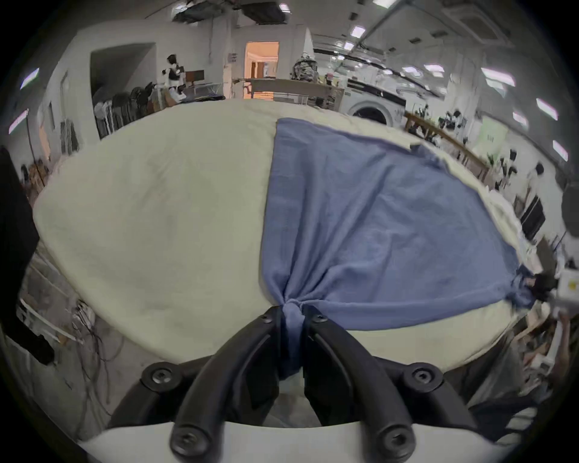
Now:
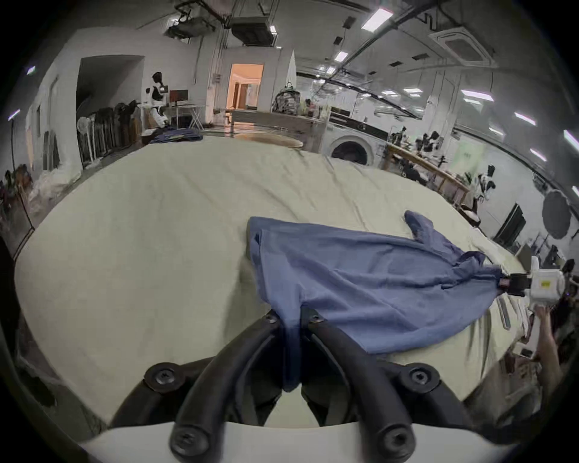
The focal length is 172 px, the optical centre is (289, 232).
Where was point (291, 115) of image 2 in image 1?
[309, 82]
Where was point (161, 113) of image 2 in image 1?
[179, 92]
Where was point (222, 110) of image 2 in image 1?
[241, 80]
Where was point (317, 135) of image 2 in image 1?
[336, 101]
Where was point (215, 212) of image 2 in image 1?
[239, 127]
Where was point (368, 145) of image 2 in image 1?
[387, 111]
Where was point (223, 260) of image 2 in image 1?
[244, 145]
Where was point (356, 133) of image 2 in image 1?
[374, 99]
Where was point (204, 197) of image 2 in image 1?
[229, 121]
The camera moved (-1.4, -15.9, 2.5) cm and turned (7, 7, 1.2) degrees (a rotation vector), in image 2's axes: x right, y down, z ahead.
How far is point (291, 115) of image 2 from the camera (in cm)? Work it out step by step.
Match in image 1: (309, 82)
Lens distortion: too large to triangulate
Depth by eye ≈ 129.3 cm
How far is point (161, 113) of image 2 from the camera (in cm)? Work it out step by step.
Match in image 1: (179, 92)
Lens distortion: too large to triangulate
Depth by eye ≈ 220.2 cm
